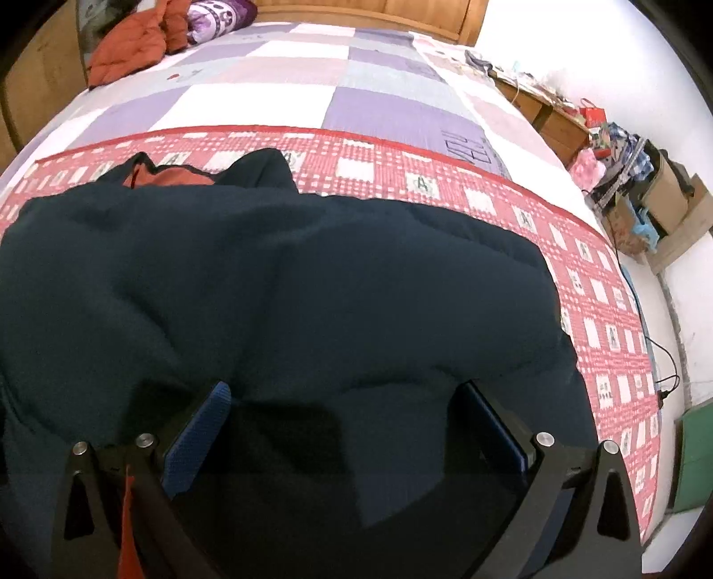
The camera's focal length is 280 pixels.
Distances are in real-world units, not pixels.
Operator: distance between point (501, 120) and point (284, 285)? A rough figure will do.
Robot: Approx. 78 cm.
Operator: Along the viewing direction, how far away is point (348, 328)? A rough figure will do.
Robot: Approx. 12 cm.
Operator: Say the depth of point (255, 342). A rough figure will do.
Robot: Approx. 12 cm.
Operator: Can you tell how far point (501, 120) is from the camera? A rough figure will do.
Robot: Approx. 55 cm.
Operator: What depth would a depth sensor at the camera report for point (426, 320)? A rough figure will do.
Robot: Approx. 13 cm.
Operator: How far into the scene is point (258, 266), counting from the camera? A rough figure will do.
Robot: Approx. 13 cm.
